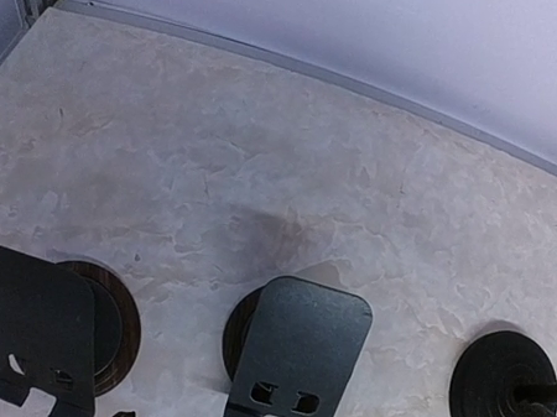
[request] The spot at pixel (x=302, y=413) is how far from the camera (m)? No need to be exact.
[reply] about 0.26 m
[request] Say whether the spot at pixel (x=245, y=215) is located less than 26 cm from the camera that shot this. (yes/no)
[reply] no
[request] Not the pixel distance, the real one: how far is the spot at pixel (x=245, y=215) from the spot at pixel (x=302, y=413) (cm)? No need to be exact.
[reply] about 15 cm
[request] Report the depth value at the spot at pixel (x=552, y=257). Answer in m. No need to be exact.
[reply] about 0.38 m
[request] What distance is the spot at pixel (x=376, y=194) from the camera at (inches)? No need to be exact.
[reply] about 14 in
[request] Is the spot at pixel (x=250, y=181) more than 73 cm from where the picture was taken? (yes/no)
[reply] no
